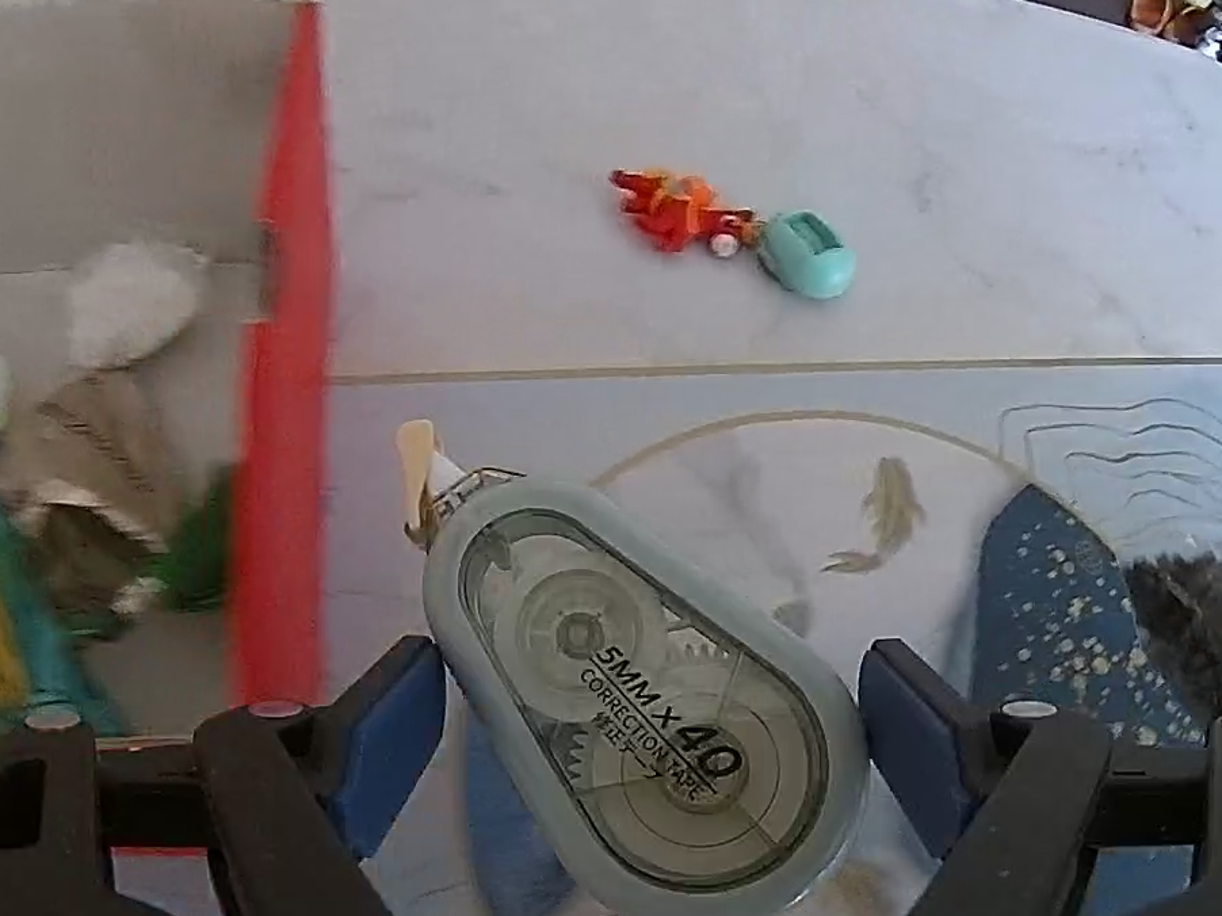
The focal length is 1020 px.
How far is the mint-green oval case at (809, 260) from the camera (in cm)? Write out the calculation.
Actual size ≈ 4.0 cm
Edges: (767, 218), (844, 295)
Apparent size = √((844 − 767)² + (295 − 218)²) = 109 px
Distance = focal length × actual size ÷ apparent size = 1020 × 4.0 ÷ 109 = 37.4 cm
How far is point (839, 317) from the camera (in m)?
0.378
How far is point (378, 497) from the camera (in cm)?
29.8
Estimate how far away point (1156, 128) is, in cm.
52.1
